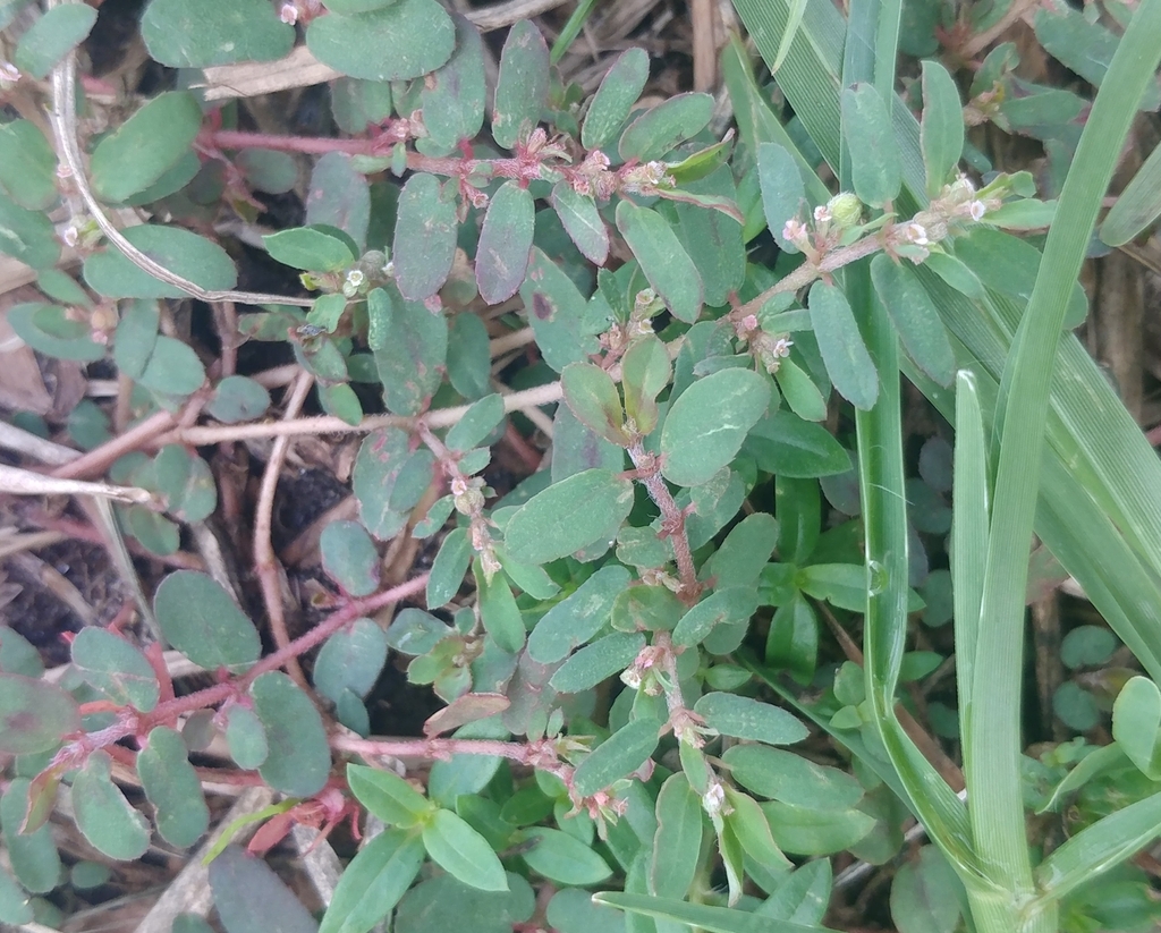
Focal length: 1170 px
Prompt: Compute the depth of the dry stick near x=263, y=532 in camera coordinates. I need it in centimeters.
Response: 8.8

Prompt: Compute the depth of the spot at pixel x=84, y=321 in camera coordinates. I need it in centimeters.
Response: 8.2

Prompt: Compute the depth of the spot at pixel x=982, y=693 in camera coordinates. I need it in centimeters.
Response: 6.7

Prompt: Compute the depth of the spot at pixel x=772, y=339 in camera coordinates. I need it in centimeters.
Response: 7.0

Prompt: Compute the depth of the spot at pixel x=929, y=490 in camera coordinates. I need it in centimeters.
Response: 8.4

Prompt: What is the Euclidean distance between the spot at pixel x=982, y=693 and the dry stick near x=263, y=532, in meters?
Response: 0.052

